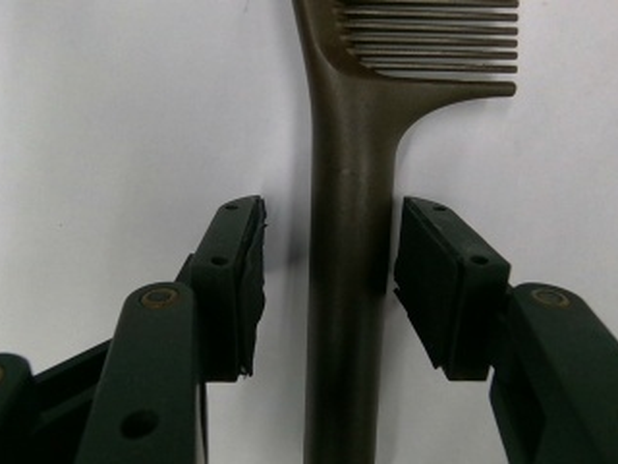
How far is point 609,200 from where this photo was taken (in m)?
0.11

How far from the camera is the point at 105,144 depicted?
0.338 ft

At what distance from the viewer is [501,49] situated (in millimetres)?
93

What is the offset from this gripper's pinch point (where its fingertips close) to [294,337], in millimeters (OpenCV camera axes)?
(-13, 27, 6)

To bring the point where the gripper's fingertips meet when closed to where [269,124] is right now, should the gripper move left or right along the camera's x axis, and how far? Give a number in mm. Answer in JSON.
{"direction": "left", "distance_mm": 18}

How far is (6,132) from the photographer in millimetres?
102

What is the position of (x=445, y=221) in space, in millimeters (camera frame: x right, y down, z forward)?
(27, -2, 83)

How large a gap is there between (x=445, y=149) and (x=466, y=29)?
27 mm

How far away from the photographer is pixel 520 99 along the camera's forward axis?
10.0 cm

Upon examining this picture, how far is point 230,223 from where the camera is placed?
0.272ft

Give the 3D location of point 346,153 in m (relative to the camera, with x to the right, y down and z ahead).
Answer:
(0.008, -0.017, 0.089)

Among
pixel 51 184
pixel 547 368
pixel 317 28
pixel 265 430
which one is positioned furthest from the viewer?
pixel 265 430

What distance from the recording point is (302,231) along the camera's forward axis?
10.9 cm

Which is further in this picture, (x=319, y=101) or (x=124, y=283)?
(x=124, y=283)

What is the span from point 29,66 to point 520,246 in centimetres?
12.9

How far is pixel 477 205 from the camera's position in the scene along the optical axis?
0.11 meters

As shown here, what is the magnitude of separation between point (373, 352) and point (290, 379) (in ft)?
0.11

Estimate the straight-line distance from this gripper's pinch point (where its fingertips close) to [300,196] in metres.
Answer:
0.02

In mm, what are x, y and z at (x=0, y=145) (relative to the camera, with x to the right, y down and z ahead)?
(-77, -21, 103)

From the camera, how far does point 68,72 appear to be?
0.10 meters

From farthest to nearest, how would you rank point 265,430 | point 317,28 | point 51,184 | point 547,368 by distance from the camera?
point 265,430 → point 51,184 → point 317,28 → point 547,368

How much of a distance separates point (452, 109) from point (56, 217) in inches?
4.08

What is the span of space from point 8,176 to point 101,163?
2.5 centimetres

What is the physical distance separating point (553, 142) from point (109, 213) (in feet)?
0.37

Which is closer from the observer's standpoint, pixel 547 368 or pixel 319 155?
pixel 547 368

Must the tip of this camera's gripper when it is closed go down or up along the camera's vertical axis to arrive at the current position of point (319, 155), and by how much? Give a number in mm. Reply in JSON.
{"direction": "up", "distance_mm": 19}

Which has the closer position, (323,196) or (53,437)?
(53,437)
